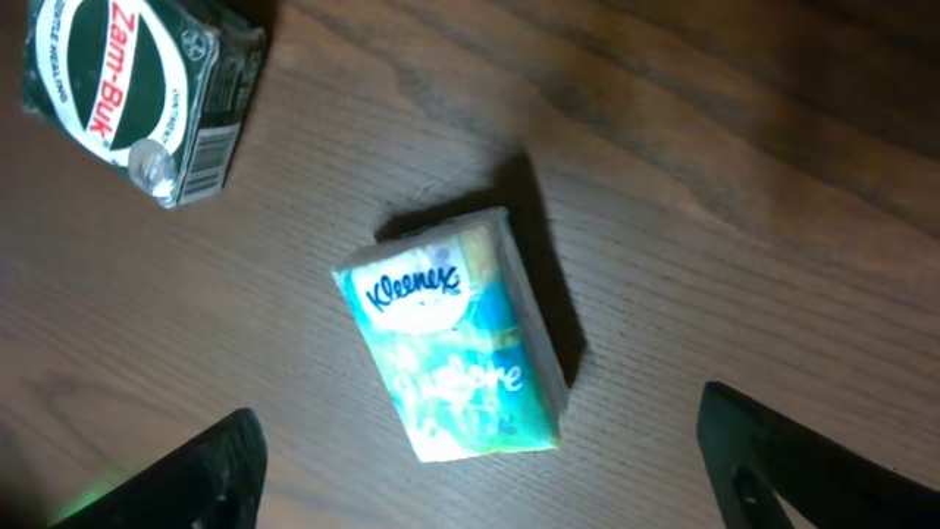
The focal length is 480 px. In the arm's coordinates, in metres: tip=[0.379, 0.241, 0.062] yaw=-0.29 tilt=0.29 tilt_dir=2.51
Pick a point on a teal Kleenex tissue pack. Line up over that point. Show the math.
Teal Kleenex tissue pack: at (451, 337)
Spot straight below the gripper: (506, 341)
Error right in the image ≈ -0.016 m
Error up in the image ≈ 0.000 m
Image right, in the arm's axes = (cos(yaw), sin(yaw)) = (cos(-0.29), sin(-0.29)) = (0.958, -0.286)
Image up, in the arm's axes = (-sin(yaw), cos(yaw)) = (0.286, 0.958)
Move = error right · image right + error up · image up = -0.016 · (0.958, -0.286) + 0.000 · (0.286, 0.958) = (-0.015, 0.005) m
Target = tip + move = (0.379, 0.241) + (-0.015, 0.005) = (0.364, 0.246) m
Length of the move = √((-0.015)² + 0.005²) = 0.016 m
Lined up to begin with (within 0.02 m)? 0.016 < 0.02, so yes
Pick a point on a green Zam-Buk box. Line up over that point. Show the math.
Green Zam-Buk box: at (140, 88)
Spot straight below the gripper: (506, 341)
Error right in the image ≈ -0.115 m
Error up in the image ≈ 0.066 m
Image right, in the arm's axes = (cos(yaw), sin(yaw)) = (cos(-0.29), sin(-0.29)) = (0.958, -0.286)
Image up, in the arm's axes = (-sin(yaw), cos(yaw)) = (0.286, 0.958)
Move = error right · image right + error up · image up = -0.115 · (0.958, -0.286) + 0.066 · (0.286, 0.958) = (-0.091, 0.096) m
Target = tip + move = (0.379, 0.241) + (-0.091, 0.096) = (0.288, 0.337) m
Length of the move = √((-0.091)² + 0.096²) = 0.132 m
Lined up to begin with (within 0.02 m)? 0.132 ≥ 0.02, so no
